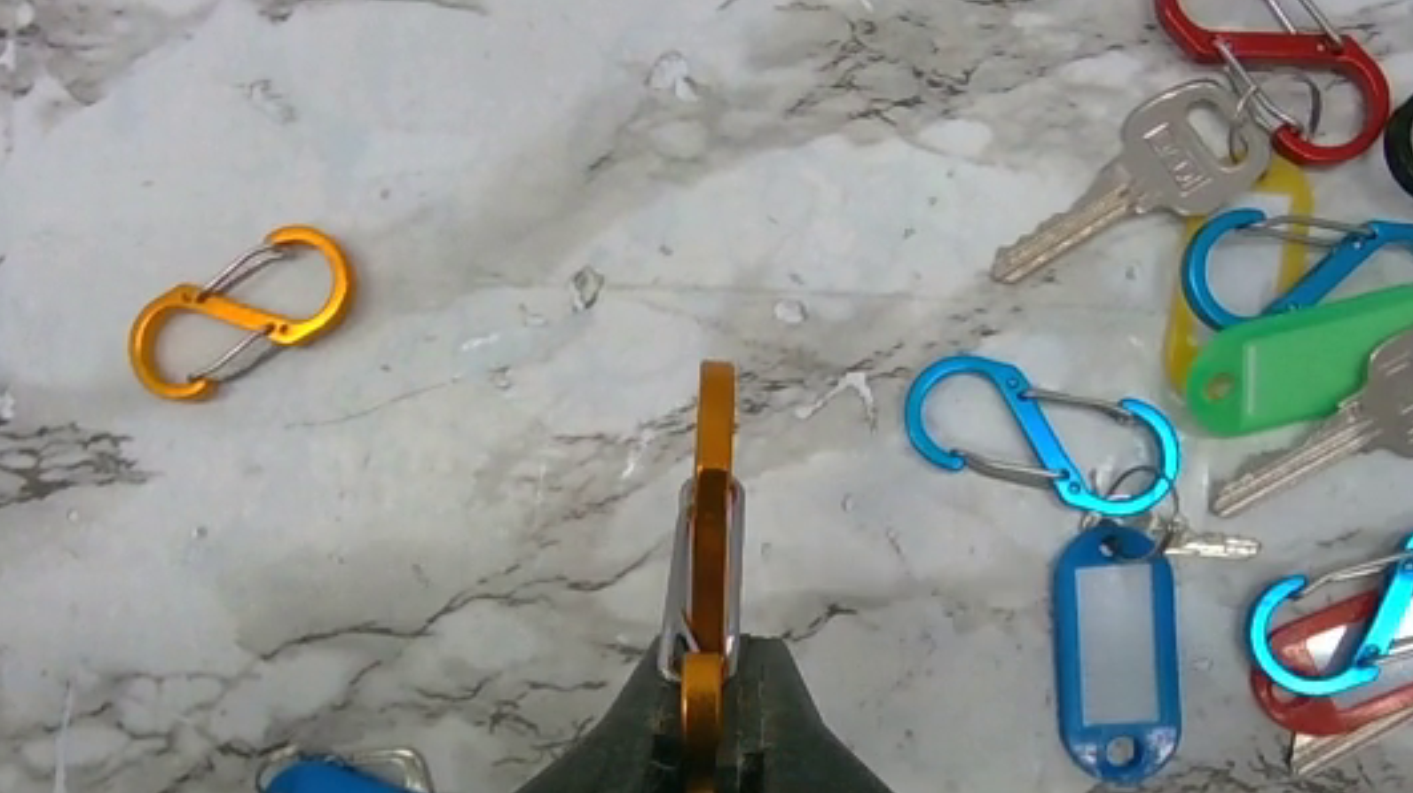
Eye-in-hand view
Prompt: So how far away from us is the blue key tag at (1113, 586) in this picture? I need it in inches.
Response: 7.8 in.

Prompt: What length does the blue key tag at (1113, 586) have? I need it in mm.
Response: 49 mm.

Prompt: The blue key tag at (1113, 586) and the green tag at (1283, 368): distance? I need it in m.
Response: 0.049 m.

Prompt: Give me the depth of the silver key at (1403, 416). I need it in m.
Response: 0.190 m.

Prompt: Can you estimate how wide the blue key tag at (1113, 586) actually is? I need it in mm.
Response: 23 mm.

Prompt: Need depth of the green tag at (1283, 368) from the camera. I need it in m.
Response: 0.187 m.

